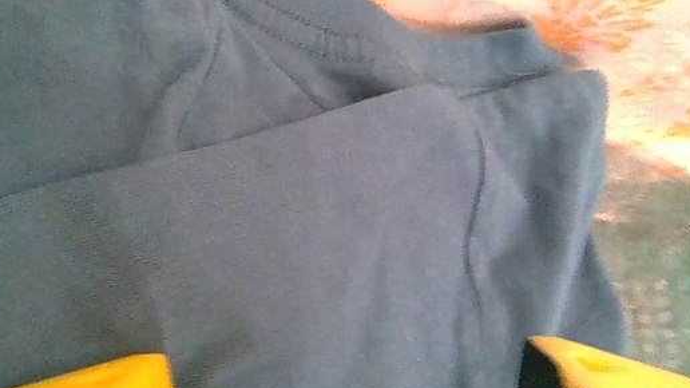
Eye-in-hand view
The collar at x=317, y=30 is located 8.8 centimetres from the end effector's fingertips.
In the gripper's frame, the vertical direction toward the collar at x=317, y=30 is up.
